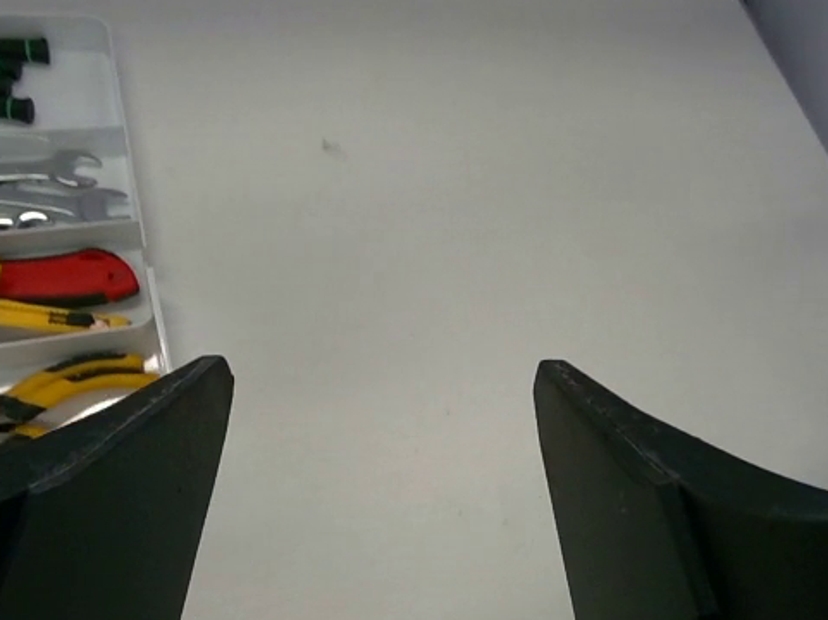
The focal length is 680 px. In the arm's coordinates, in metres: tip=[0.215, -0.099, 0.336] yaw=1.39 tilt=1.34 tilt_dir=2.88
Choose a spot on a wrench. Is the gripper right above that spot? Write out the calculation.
Wrench: at (38, 167)
Going straight down, the gripper lands at: (236, 530)
Offset right in the picture ≈ -0.168 m
Offset up in the picture ≈ 0.239 m
Picture right, in the arm's axes = (cos(yaw), sin(yaw)) = (cos(1.39), sin(1.39)) = (0.180, 0.984)
Picture up, in the arm's axes = (-sin(yaw), cos(yaw)) = (-0.984, 0.180)
Move = offset right · picture right + offset up · picture up = -0.168 · (0.180, 0.984) + 0.239 · (-0.984, 0.180) = (-0.265, -0.122) m
Goal = tip + move = (0.215, -0.099) + (-0.265, -0.122) = (-0.050, -0.221) m
Distance to move = √((-0.265)² + (-0.122)²) = 0.292 m
Lined up (within 0.02 m)? 0.292 ≥ 0.02, so no
